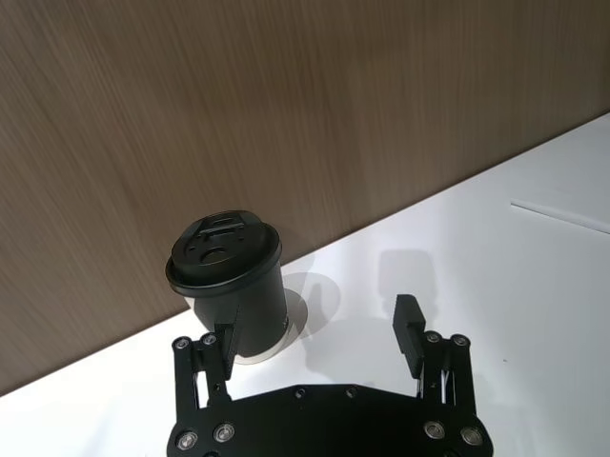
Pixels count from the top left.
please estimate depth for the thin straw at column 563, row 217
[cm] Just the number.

39.2

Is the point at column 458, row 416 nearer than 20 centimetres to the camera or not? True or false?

true

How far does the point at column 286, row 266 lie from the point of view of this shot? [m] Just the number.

0.421

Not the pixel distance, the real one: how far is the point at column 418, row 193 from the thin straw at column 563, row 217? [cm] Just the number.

15.9

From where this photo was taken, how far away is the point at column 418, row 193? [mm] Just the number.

483

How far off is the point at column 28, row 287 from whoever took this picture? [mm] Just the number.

316

